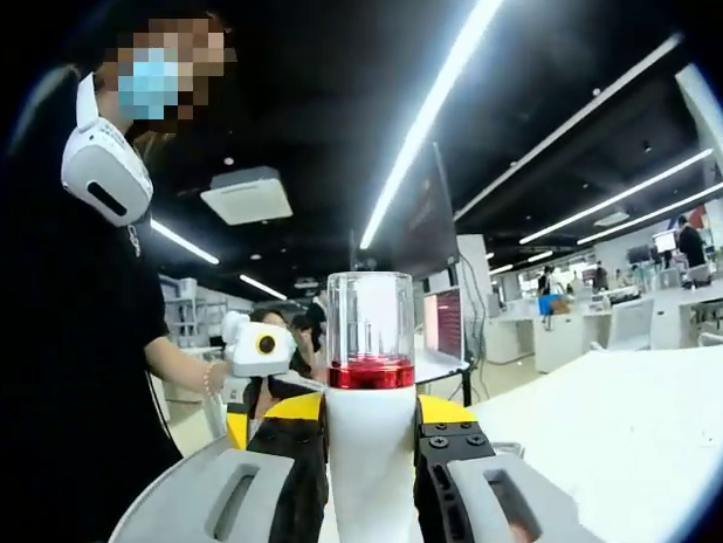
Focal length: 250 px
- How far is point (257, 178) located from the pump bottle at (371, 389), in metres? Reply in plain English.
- Looks like 2.7 metres.
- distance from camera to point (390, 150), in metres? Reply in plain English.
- Looks like 2.6 metres.
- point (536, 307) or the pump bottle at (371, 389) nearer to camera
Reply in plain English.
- The pump bottle at (371, 389) is closer.
